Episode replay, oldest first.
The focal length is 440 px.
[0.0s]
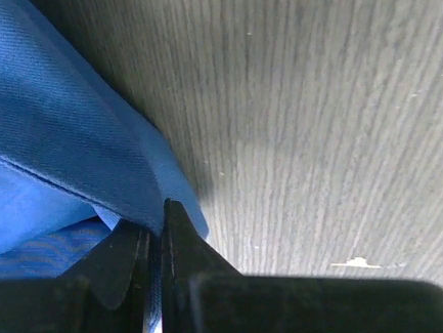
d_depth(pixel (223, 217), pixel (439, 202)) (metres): 0.07
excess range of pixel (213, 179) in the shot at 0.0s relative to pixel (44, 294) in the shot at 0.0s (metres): 0.18
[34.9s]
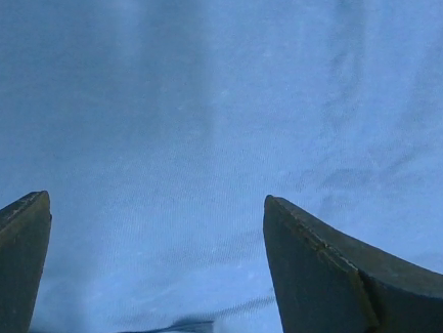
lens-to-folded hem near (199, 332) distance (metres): 0.25
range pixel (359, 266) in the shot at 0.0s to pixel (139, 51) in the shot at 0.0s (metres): 0.15
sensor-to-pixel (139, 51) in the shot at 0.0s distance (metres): 0.16
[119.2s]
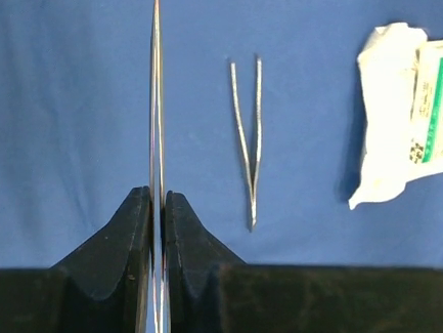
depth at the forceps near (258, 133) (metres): 0.25
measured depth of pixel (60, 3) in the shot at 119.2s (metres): 0.17
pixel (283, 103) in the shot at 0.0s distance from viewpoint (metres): 0.15
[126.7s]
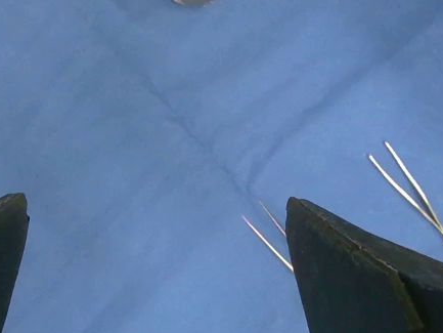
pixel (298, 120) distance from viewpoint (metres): 0.34
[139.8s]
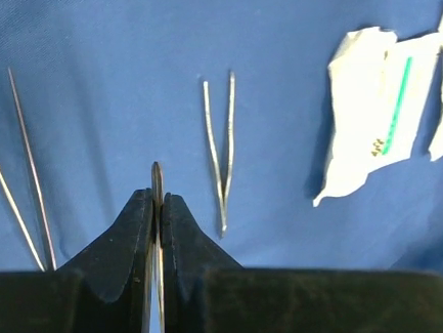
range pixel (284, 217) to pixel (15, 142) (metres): 0.18
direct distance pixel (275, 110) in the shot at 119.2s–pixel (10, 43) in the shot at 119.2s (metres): 0.14
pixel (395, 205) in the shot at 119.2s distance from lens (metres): 0.32
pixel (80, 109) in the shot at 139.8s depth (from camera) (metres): 0.18
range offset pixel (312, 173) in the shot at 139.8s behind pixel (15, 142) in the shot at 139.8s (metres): 0.12
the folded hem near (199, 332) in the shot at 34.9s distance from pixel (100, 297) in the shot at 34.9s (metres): 0.06
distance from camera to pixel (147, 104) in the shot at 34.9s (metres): 0.19
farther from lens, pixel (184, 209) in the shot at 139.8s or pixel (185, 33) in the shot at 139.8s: pixel (185, 33) in the shot at 139.8s
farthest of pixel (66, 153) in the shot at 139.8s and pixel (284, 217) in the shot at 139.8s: pixel (284, 217) in the shot at 139.8s
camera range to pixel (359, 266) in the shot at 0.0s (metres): 0.22
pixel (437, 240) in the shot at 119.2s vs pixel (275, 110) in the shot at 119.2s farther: pixel (437, 240) in the shot at 119.2s
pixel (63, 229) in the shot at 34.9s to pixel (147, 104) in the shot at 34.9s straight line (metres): 0.07
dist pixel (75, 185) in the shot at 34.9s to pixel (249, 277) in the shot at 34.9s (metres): 0.11
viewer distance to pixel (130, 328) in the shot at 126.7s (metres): 0.33
